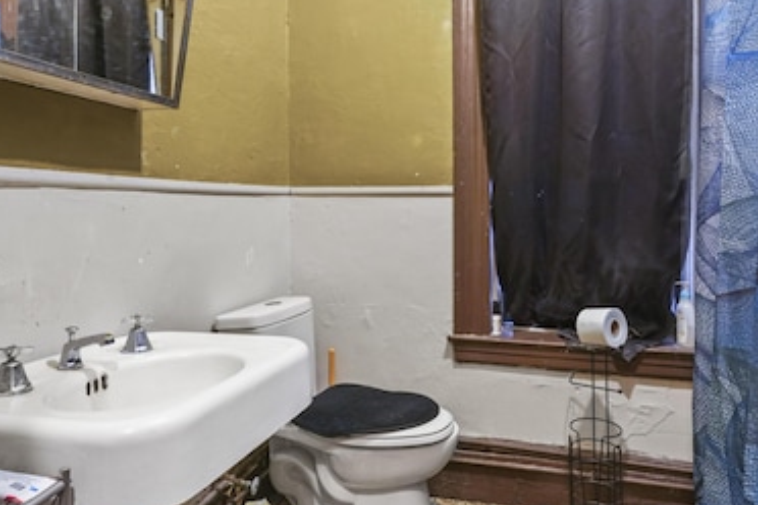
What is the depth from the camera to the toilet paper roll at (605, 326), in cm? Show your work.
Opposite edges: (575, 328), (628, 328)
Actual size parallel to the image plane: about 15.6 cm
Apparent size = 628 - 575 = 53 px
Focal length: about 610 px
Distance from the camera = focal length * actual size / apparent size = 610 * 15.6 / 53 = 179.5 cm
